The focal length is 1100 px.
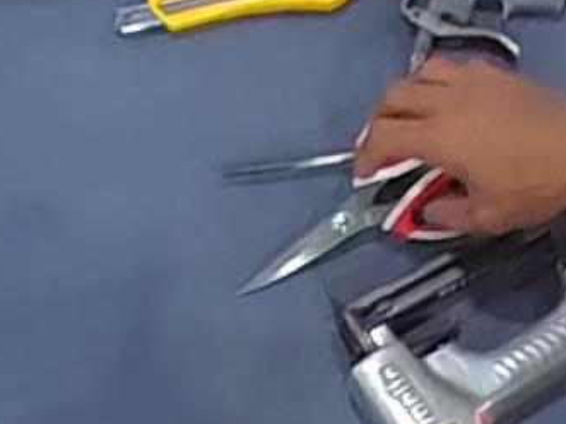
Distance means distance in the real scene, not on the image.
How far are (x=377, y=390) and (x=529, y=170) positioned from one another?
147mm

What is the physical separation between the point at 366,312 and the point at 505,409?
0.10 meters

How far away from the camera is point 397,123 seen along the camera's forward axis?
2.017ft

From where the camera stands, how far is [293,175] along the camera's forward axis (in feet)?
2.29

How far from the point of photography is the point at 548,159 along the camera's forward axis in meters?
0.57

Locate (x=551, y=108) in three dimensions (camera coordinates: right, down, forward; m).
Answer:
(0.144, -0.055, 0.592)

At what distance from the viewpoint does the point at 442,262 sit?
0.65m

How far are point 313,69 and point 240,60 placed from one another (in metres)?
0.05

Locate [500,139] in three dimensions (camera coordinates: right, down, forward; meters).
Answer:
(0.115, -0.038, 0.585)

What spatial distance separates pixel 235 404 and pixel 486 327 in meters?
0.16

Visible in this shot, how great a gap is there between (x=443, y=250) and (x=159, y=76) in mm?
222

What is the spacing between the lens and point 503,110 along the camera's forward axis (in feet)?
1.96

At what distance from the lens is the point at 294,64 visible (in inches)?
28.74

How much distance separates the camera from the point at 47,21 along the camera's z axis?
75.0 cm

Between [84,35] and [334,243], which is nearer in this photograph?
[334,243]

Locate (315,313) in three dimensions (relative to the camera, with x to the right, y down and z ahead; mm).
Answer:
(20, 62, 668)

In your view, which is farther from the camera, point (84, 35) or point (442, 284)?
point (84, 35)

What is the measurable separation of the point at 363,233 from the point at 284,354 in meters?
0.09

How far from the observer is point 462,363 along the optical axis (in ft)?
2.04

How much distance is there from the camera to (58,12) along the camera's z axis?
0.75m
